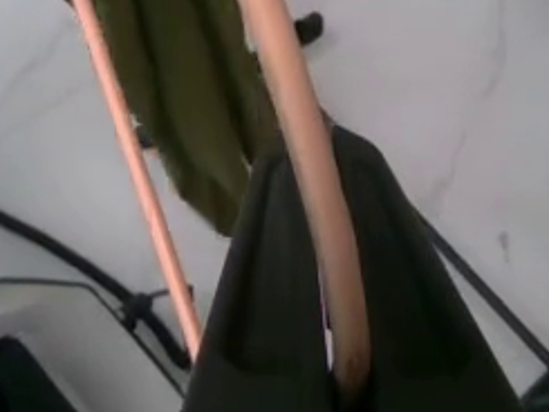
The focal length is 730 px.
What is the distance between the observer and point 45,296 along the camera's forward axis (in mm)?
881

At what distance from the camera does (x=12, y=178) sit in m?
1.20

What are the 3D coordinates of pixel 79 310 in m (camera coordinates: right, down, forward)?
(-0.236, 0.125, 0.881)

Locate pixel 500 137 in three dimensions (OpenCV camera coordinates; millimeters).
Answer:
(404, -124, 1307)

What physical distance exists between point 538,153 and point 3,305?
3.054 ft

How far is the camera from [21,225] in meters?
1.16

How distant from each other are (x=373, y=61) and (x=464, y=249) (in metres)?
0.39

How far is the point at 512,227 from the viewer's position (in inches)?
49.04

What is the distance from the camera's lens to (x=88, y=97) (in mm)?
1264

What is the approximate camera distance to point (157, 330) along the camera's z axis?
3.691 feet

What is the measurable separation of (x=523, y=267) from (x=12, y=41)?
0.98 m

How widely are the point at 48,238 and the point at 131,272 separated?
144 millimetres

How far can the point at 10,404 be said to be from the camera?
836mm

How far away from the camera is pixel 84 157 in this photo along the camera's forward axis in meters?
1.22

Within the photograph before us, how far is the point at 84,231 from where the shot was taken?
117.3 centimetres

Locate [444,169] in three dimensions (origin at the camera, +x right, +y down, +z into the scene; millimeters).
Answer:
(296, -66, 1274)
